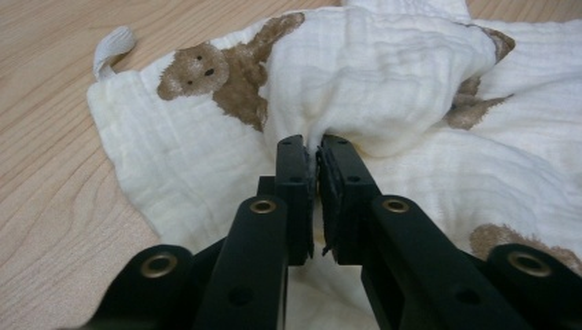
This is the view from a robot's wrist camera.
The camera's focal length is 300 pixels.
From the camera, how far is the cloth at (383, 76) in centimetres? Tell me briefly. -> Approximately 11 cm.
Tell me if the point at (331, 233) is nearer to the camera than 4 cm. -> No
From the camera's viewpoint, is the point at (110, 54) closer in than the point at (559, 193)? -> No
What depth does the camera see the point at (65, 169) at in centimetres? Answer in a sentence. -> The depth is 12 cm.
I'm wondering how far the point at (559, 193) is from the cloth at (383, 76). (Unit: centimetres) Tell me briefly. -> Just about 9 cm.
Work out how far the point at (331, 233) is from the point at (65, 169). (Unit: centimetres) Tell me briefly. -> Around 11 cm, point to point.
